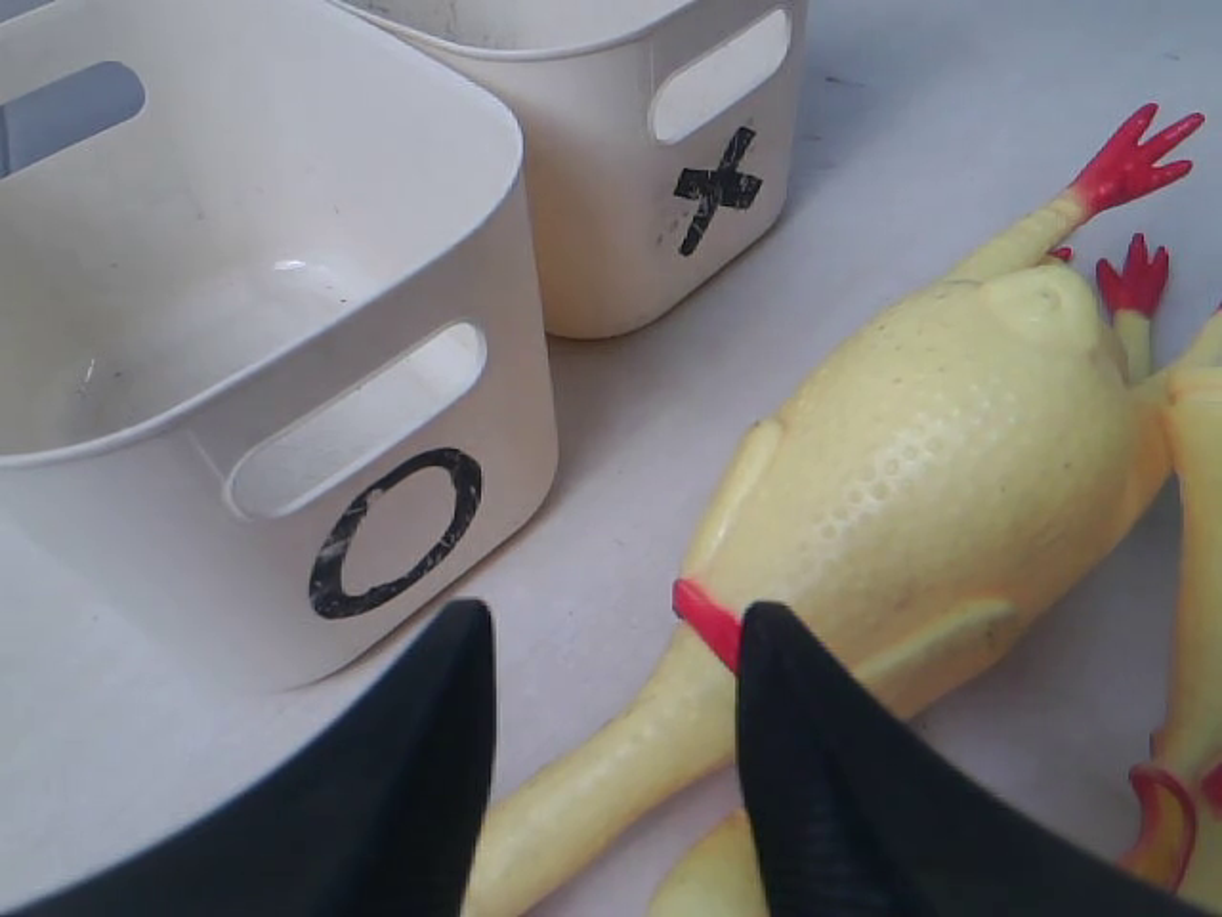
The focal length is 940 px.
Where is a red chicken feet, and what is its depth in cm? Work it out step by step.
Position in the image: (1121, 172)
Endpoints: (1088, 216), (1190, 115)
Span in the image = √((1190 - 1088)² + (216 - 115)²) = 144 px
Actual span ≈ 4.5 cm
Distance from the camera = focal length × actual span / span in the image = 940 × 4.5 / 144 = 29.4 cm
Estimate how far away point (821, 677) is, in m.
0.095
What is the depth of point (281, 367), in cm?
22.1
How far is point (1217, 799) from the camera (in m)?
0.220
